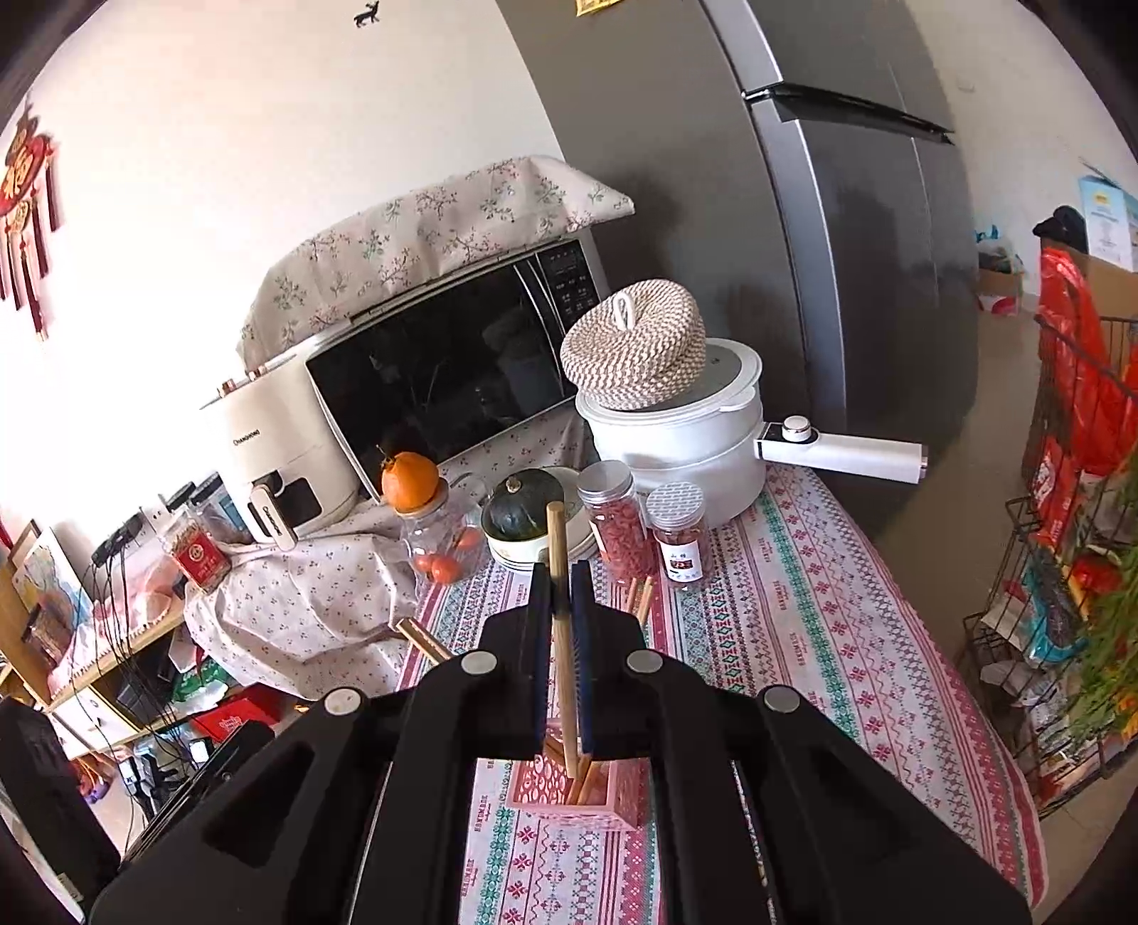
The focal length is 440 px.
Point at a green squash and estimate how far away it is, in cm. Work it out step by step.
Pixel: (516, 509)
Edge pixels: (503, 540), (543, 470)
Span in pixels = √((543 − 503)² + (540 − 470)²) = 81 px
Physical span ≈ 10.4 cm
Distance from the camera = focal length × physical span / span in pixels = 440 × 10.4 / 81 = 56.5 cm
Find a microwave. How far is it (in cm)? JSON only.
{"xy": [456, 361], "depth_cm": 61.1}
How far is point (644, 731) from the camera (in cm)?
6.6
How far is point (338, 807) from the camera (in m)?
0.04
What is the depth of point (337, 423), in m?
0.57
